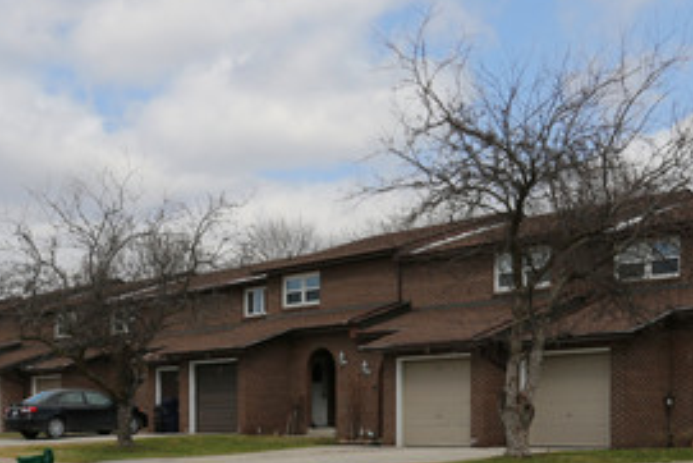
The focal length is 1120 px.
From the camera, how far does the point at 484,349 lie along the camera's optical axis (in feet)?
91.0

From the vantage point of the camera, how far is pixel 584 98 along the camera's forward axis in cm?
2162

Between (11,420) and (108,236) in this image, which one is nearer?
(108,236)

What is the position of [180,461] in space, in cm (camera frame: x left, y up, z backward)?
(381, -526, -2526)

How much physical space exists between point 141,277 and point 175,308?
2.77 metres

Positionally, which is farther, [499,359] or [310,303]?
[310,303]

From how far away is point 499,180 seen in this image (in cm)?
2128

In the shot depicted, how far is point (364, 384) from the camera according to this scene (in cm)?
3211

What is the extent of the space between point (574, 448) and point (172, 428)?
16.9 m

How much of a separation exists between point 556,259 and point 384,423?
37.1 feet

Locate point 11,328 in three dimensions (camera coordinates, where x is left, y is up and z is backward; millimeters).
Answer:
(15271, -4457, -51043)

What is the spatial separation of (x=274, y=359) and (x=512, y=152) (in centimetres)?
1632

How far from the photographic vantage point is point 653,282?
27.1m

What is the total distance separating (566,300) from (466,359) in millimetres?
6708

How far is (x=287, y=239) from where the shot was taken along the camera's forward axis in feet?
251

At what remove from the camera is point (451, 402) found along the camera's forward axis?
29.9 m

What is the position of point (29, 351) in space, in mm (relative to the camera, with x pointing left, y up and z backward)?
(13411, -5102, -47240)

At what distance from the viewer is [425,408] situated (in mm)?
30442

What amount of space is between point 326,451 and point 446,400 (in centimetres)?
383

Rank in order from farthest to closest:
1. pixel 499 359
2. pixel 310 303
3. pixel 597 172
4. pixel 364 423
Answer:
pixel 310 303 > pixel 364 423 > pixel 499 359 > pixel 597 172

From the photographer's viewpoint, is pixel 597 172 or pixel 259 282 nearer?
pixel 597 172

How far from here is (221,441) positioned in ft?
101

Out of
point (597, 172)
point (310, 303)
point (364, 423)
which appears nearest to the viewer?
point (597, 172)
